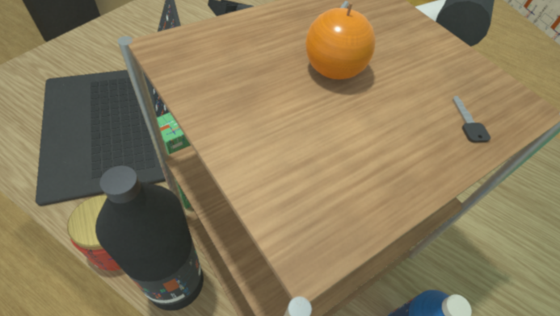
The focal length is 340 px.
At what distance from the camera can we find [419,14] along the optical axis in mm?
398

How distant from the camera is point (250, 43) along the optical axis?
338mm

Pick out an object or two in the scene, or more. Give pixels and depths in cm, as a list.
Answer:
- key (470, 126): 29.3 cm
- laptop (96, 130): 70.8 cm

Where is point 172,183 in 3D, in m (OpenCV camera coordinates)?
(-0.159, 0.038, 0.515)

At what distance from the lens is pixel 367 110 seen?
298 millimetres

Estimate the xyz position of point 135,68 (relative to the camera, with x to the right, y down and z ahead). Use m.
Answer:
(-0.141, -0.088, 0.342)

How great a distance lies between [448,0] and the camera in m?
0.550

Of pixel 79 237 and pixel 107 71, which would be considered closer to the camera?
pixel 79 237

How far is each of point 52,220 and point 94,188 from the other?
8.2 centimetres

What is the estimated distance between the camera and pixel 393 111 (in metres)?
0.300

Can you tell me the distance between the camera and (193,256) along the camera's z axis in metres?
0.454

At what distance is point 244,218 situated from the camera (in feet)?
0.748

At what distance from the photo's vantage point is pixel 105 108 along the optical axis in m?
0.744

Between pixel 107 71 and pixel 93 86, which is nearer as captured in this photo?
pixel 93 86

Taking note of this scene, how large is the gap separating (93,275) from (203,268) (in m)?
1.027

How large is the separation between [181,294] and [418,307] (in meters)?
0.324

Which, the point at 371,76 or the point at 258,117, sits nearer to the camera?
the point at 258,117

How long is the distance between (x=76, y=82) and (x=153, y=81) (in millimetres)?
605
